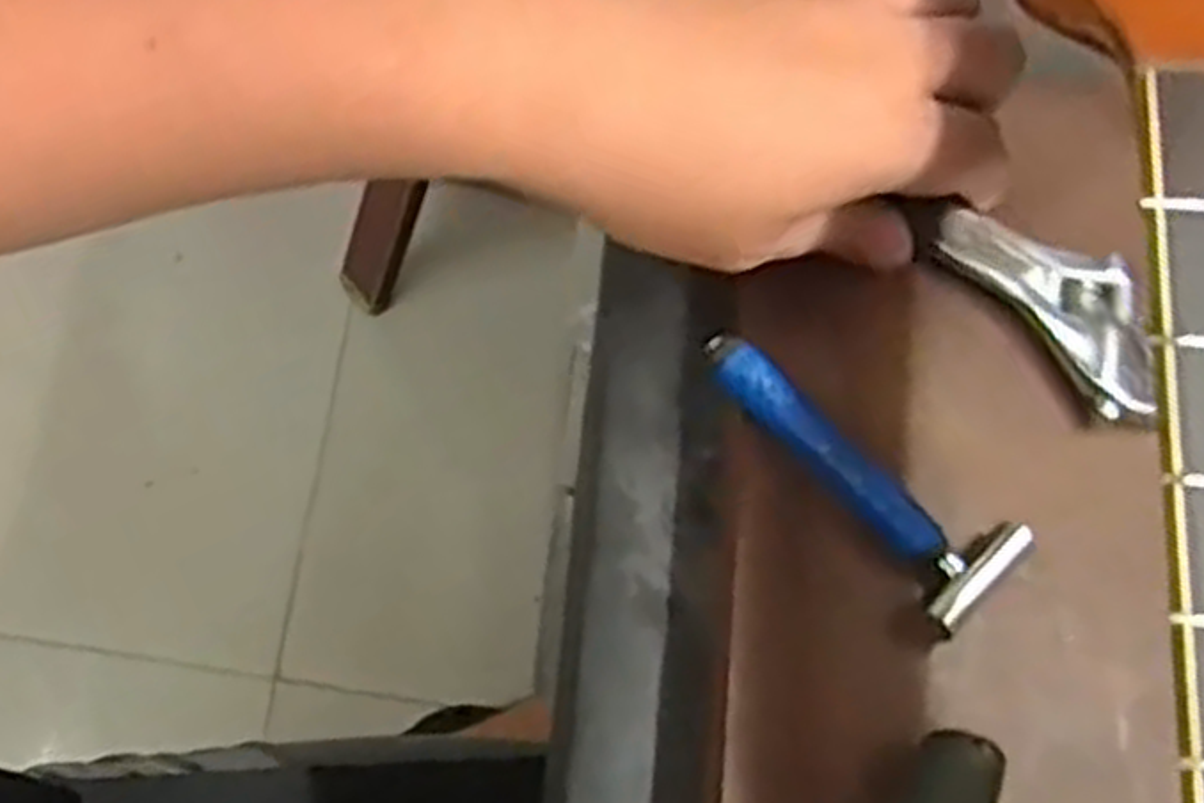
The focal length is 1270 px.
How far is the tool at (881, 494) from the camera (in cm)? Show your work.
Edge pixels: (725, 335), (989, 597)
Physical size across the line of sight: about 11.2 cm
Size in the image = sqrt((989 - 725)^2 + (597 - 335)^2) = 372 px
Distance from the camera = focal length * physical size / size in the image = 1270 * 11.2 / 372 = 38.2 cm
